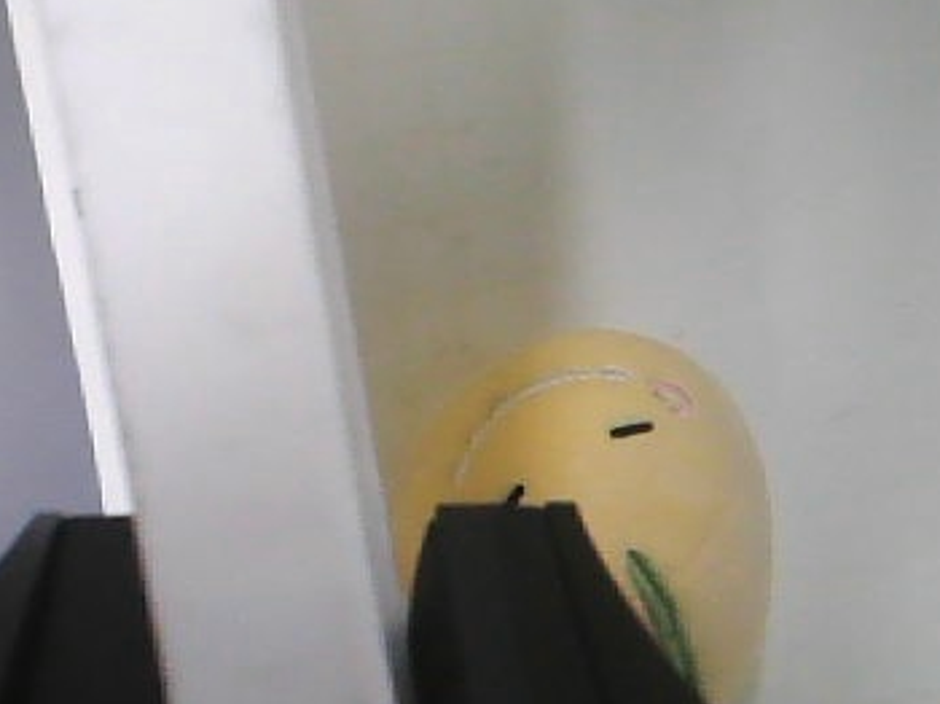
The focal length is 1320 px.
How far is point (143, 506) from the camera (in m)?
0.08
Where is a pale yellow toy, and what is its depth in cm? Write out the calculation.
Pixel: (608, 423)
Opposite edges: (434, 425), (769, 555)
Size in the image = sqrt((769 - 434)**2 + (555 - 425)**2) = 359 px
Real size ~ 7.5 cm
Distance = focal length * real size / size in the image = 1320 * 7.5 / 359 = 27.6 cm
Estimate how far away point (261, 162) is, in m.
0.08
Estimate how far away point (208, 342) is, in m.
0.08
